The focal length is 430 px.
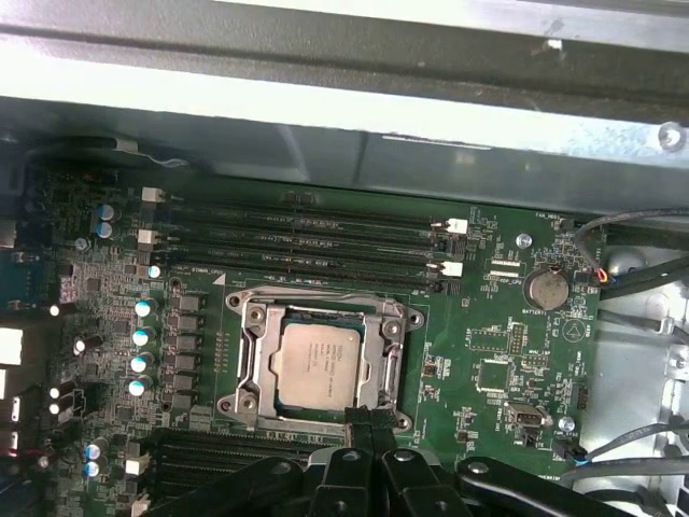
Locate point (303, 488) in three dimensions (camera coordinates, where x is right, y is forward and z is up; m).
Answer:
(-0.010, 0.107, -0.057)

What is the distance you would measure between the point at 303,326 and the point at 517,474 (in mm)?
132

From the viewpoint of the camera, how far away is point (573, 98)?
72 mm

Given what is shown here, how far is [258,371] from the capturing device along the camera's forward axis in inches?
8.72

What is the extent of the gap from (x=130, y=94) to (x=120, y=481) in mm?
235

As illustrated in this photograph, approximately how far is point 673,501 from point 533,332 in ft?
0.428

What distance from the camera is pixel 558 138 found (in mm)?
74

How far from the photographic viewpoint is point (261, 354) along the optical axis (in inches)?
8.70

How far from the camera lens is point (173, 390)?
228 millimetres

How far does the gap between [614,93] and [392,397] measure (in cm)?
18.3

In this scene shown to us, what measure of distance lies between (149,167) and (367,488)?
18.9 cm

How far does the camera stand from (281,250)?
22.4cm

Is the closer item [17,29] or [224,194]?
[17,29]

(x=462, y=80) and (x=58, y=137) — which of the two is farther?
(x=58, y=137)

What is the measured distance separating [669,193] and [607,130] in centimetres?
11.7

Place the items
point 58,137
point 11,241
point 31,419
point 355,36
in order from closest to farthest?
1. point 355,36
2. point 58,137
3. point 11,241
4. point 31,419

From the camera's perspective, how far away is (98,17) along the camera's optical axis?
0.232 ft

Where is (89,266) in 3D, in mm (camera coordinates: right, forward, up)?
(-136, 225, -1)

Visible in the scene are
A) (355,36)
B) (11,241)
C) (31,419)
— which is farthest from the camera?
(31,419)

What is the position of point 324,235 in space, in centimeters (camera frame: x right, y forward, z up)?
(-1.0, 22.3, 1.5)

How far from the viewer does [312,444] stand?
22.9cm

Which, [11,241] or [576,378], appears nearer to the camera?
[11,241]

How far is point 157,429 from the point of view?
22.8 cm
